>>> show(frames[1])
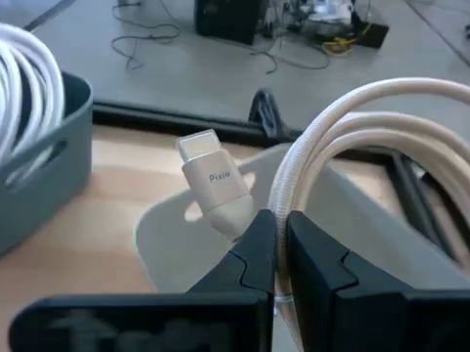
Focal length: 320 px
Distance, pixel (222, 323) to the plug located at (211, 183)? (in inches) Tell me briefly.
Just about 3.5 inches.
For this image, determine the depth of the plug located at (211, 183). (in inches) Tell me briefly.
Its depth is about 4.8 inches.
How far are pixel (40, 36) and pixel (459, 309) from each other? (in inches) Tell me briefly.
About 100.2 inches, straight-line.
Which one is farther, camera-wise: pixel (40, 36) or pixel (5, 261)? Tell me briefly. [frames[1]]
Pixel (40, 36) is the more distant one.
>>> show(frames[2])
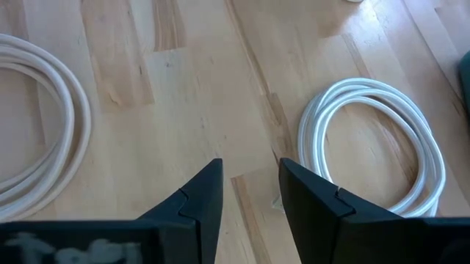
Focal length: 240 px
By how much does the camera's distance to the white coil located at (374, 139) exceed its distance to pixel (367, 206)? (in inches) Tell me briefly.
Just about 6.6 inches.
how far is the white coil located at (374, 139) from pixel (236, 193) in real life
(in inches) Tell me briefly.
They're about 5.8 inches apart.
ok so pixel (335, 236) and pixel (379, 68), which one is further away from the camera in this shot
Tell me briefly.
Pixel (379, 68) is the farther one.
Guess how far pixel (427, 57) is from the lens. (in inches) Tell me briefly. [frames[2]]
Close to 10.8 inches.
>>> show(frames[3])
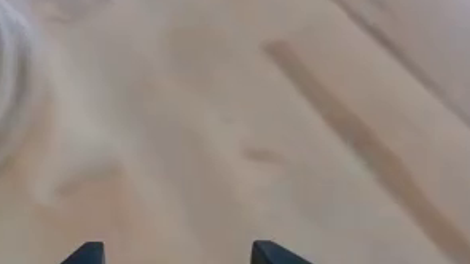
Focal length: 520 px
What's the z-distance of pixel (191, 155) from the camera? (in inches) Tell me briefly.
Maybe 9.3 inches.
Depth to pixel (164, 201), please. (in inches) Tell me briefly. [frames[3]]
I'd estimate 8.9 inches.
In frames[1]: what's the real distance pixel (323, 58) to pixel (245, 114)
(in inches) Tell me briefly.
Approximately 43.3 inches.
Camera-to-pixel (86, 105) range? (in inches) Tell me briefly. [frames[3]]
Roughly 10.1 inches.
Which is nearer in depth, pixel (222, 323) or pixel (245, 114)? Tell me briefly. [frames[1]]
Pixel (222, 323) is in front.
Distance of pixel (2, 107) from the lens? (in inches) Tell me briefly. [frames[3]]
Maybe 9.7 inches.
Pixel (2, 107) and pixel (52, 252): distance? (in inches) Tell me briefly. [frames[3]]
About 3.2 inches apart.
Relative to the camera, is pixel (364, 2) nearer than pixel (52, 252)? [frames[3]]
no
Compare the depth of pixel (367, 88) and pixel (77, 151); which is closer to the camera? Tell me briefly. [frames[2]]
Pixel (77, 151) sits closer.
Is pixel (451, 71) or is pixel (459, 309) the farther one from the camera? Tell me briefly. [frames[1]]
Pixel (451, 71) is further.
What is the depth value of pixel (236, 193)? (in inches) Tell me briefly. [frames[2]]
Maybe 7.8 inches.
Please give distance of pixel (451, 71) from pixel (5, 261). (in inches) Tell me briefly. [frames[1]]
Roughly 131.8 inches.
